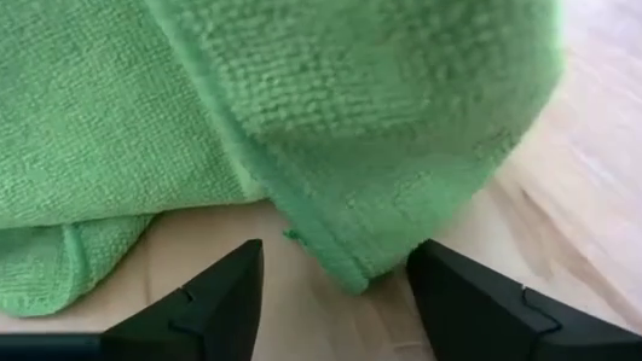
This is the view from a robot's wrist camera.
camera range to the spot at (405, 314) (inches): 4.0
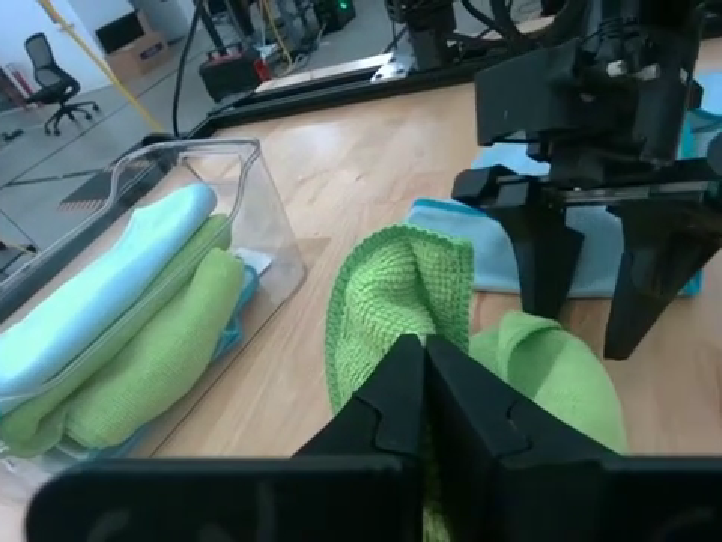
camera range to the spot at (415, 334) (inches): 4.1
